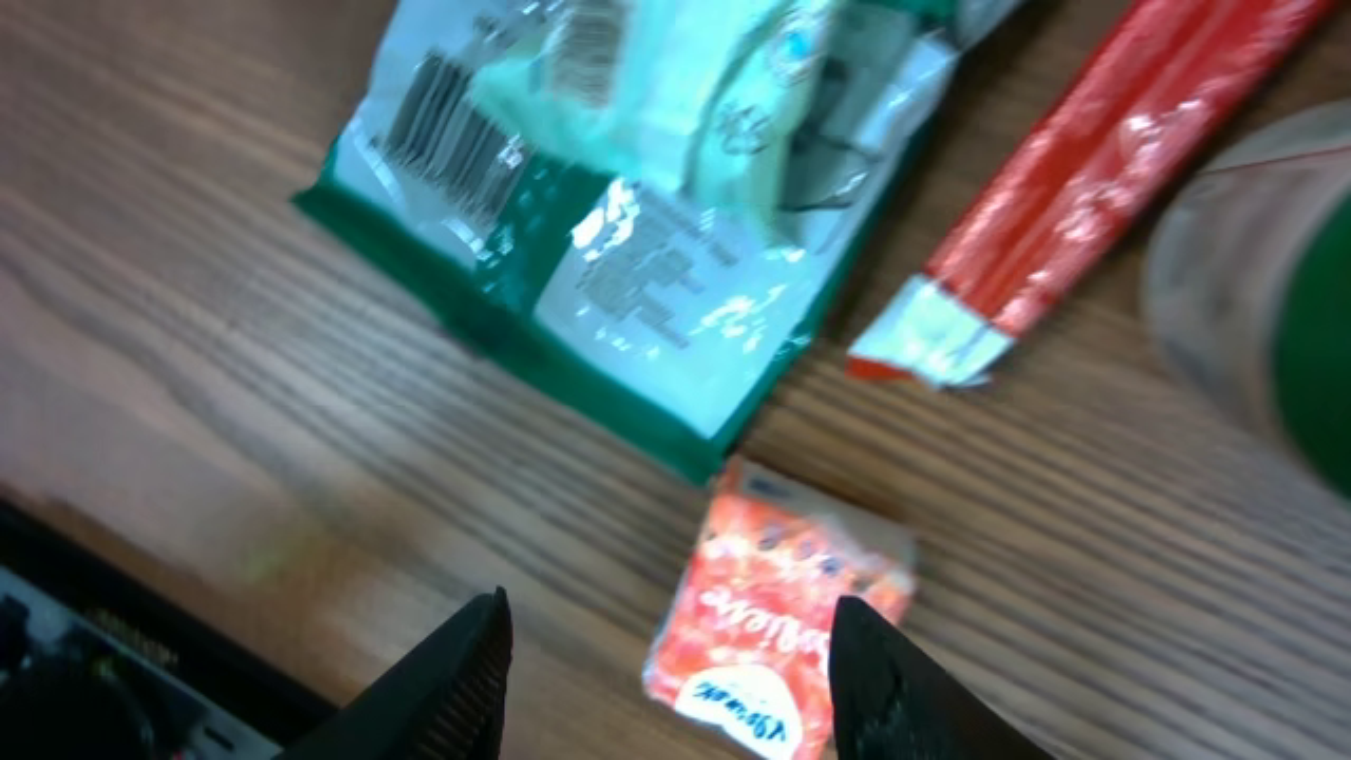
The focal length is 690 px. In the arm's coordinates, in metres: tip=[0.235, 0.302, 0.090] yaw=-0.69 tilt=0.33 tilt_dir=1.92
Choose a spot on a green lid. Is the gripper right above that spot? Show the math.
Green lid: at (1311, 347)
Where the gripper would land: (775, 413)
Error right in the image ~ 0.080 m
Error up in the image ~ 0.039 m
Image right, in the arm's axes = (cos(yaw), sin(yaw)) = (cos(-0.69), sin(-0.69)) = (0.771, -0.637)
Image up, in the arm's axes = (-sin(yaw), cos(yaw)) = (0.637, 0.771)
Move = error right * image right + error up * image up = 0.080 * (0.771, -0.637) + 0.039 * (0.637, 0.771) = (0.087, -0.021) m
New position = tip + move = (0.235, 0.302) + (0.087, -0.021) = (0.322, 0.281) m
Distance to move = sqrt(0.087**2 + (-0.021)**2) = 0.089 m
Lined up (within 0.02 m)? 0.089 >= 0.02, so no
